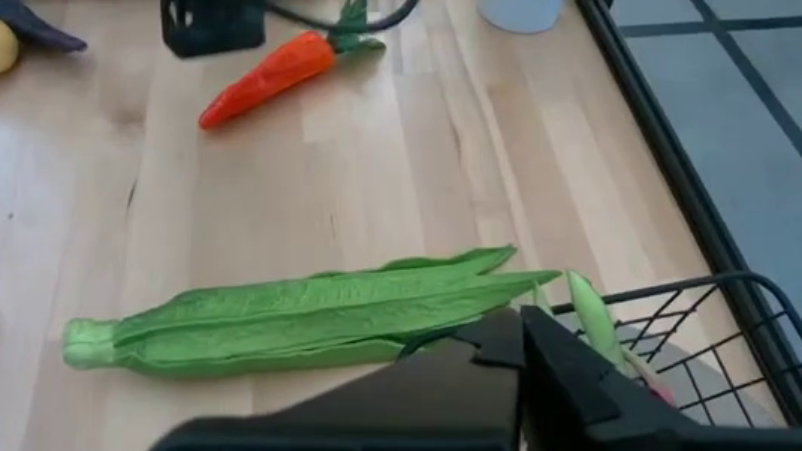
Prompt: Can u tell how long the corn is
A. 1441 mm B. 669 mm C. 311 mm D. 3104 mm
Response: C

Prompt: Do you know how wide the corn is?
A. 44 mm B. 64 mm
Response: B

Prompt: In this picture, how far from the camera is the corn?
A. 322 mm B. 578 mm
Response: A

